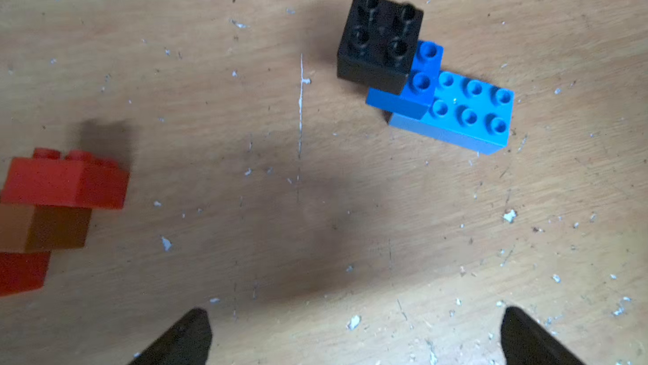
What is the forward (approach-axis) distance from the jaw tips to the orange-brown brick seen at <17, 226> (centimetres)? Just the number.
3.8
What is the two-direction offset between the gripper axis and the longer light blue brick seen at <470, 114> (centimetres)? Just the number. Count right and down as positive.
6.5, -3.3
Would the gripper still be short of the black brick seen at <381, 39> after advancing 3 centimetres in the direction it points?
Yes.
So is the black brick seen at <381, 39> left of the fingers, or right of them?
right
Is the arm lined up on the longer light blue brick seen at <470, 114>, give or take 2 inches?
No.
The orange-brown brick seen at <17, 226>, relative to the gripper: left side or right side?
left
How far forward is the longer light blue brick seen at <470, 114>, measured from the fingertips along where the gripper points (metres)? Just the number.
0.088
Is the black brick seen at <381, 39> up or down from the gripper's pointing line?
up
